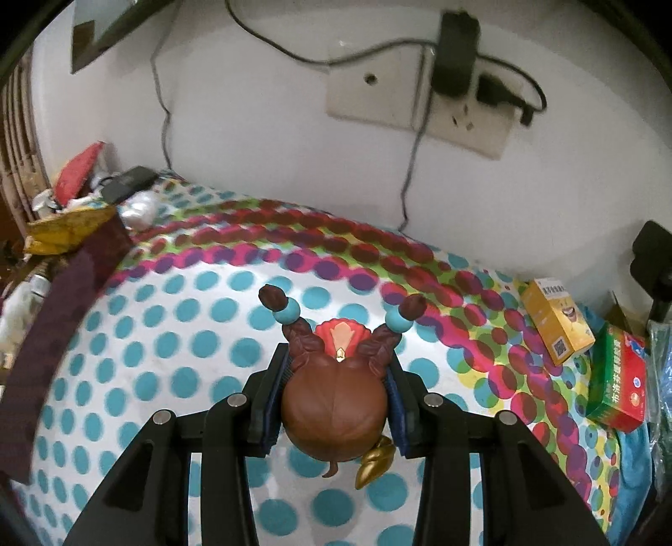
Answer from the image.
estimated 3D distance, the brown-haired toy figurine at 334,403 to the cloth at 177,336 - 16.0cm.
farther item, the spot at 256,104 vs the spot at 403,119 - The spot at 256,104.
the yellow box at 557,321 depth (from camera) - 17.1cm.
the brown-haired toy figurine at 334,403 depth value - 8.0cm.
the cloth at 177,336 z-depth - 17.7cm.
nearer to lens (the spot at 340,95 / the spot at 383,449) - The spot at 383,449.
